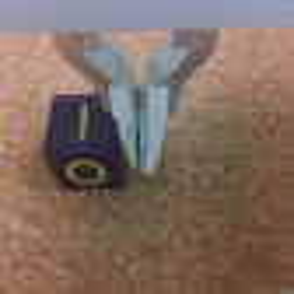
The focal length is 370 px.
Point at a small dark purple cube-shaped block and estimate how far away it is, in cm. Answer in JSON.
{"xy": [82, 148], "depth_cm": 16.0}
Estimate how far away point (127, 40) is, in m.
0.252
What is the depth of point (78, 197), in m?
0.190
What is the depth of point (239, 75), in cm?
23.8
